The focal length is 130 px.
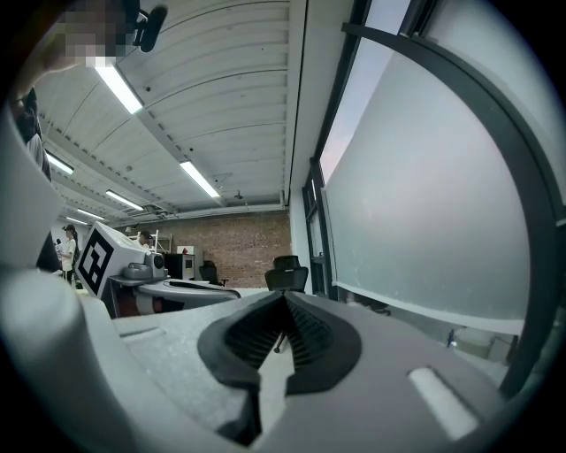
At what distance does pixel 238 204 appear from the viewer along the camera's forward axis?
3.885 metres

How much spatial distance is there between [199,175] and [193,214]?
216.8cm

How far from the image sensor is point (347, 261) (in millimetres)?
1245

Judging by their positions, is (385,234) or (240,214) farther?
(240,214)

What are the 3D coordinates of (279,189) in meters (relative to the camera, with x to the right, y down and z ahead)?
(-0.155, -0.927, 3.381)

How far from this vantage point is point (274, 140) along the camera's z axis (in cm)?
188.1

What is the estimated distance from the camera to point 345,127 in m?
0.985

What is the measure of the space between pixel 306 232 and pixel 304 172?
1.191 m

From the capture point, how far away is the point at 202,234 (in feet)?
11.781

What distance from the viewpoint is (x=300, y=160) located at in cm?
206.0

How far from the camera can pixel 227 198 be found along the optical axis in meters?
3.548

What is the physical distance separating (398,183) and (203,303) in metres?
0.859

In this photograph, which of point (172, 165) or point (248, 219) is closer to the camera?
point (172, 165)

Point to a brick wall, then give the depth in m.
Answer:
[239, 236], 3.641 m

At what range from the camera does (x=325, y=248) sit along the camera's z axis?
1625 millimetres

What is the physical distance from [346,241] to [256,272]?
2779 millimetres

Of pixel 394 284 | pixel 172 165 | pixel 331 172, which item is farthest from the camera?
pixel 172 165

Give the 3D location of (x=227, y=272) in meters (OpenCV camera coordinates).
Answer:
(-1.551, 1.287, 3.341)
